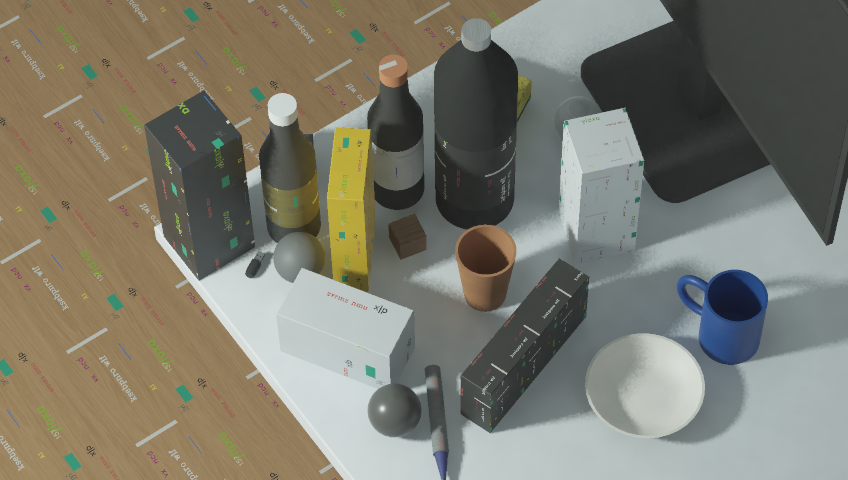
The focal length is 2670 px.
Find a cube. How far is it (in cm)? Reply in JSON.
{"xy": [407, 236], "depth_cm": 290.5}
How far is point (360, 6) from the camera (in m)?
4.009
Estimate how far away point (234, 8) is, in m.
4.010
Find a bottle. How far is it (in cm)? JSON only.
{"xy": [475, 129], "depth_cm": 277.8}
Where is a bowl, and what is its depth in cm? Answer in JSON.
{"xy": [645, 385], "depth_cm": 283.5}
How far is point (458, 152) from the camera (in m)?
2.822
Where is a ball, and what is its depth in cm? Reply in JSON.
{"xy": [394, 410], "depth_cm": 276.6}
